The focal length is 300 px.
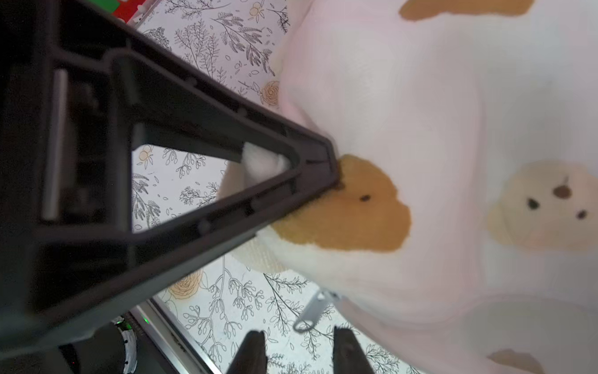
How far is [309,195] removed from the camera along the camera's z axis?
0.09 meters

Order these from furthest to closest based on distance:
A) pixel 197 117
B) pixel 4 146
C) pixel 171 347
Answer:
pixel 171 347, pixel 197 117, pixel 4 146

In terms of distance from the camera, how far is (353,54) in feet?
0.34

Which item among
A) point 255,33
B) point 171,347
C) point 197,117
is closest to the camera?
point 197,117

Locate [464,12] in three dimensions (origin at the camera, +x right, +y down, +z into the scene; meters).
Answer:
(0.055, -0.054, 0.099)

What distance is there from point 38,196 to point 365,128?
86mm

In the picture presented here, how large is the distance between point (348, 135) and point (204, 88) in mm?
47

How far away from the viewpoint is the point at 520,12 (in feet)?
0.32

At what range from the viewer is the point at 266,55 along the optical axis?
348 millimetres

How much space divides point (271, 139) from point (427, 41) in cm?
6.2

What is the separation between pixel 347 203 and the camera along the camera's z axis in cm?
9.1

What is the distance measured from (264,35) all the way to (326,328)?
0.30 metres

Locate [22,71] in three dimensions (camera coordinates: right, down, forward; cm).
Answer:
(-5.7, -2.2, 6.1)

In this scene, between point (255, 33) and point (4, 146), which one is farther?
point (255, 33)

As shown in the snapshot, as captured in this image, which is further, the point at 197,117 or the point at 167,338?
the point at 167,338

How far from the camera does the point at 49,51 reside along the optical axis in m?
0.06

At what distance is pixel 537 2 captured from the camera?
3.81 inches

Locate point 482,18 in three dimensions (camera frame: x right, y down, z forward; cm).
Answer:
(6.0, -5.1, 9.7)

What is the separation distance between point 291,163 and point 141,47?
0.163 ft

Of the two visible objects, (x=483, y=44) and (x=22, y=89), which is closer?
(x=22, y=89)

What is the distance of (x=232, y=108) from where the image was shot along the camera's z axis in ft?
0.29

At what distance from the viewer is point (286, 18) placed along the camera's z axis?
35.2 cm

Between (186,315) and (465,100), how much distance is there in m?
0.30
